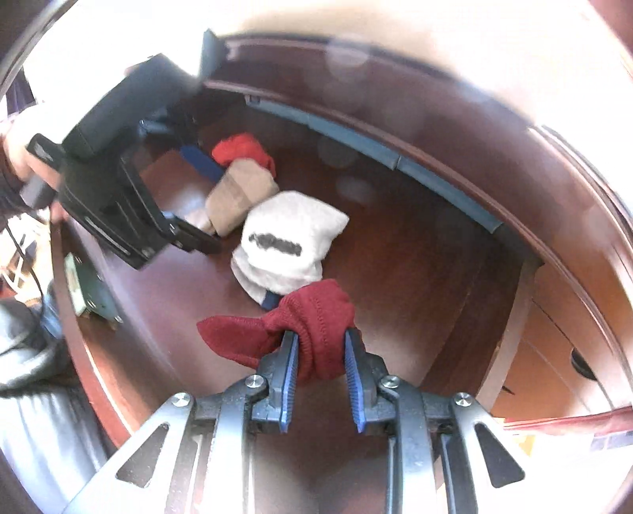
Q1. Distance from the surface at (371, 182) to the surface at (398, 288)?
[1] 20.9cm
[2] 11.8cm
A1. [2]

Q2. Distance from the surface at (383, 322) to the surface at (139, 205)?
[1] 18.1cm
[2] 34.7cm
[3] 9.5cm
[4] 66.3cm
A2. [1]

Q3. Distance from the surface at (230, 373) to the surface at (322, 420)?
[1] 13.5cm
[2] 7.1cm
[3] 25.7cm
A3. [2]

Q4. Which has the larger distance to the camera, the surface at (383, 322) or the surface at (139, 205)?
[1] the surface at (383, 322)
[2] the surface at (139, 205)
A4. [1]

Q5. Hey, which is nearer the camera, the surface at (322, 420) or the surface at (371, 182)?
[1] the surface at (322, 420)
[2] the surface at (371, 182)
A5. [1]

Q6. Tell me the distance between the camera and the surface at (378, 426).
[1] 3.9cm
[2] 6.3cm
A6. [2]

